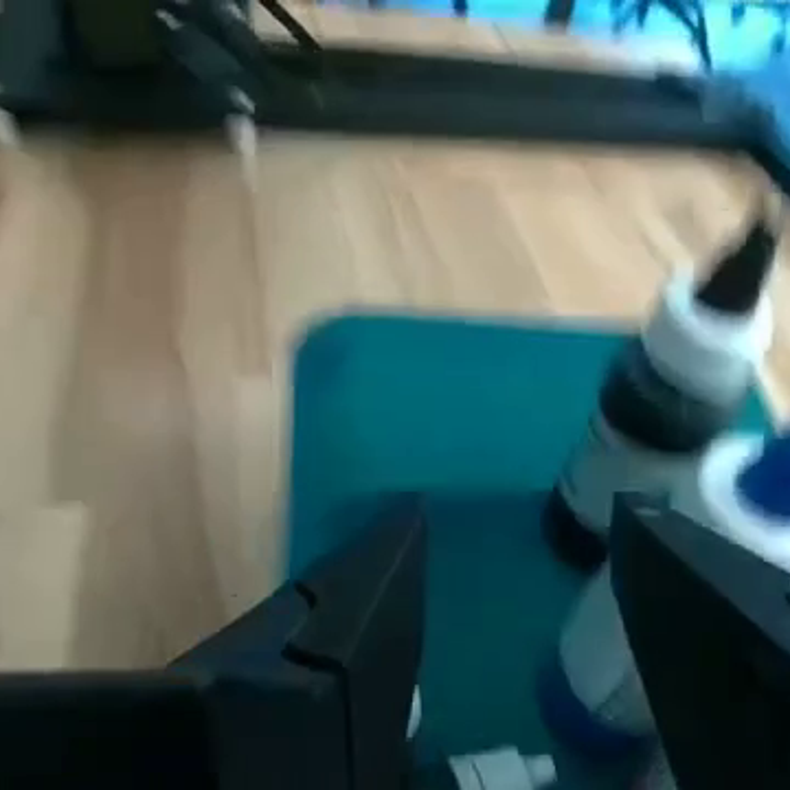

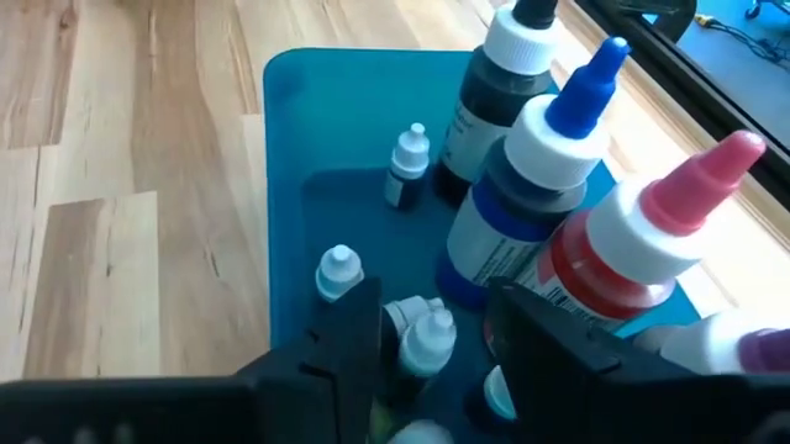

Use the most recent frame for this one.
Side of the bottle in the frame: right.
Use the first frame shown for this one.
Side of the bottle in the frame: right.
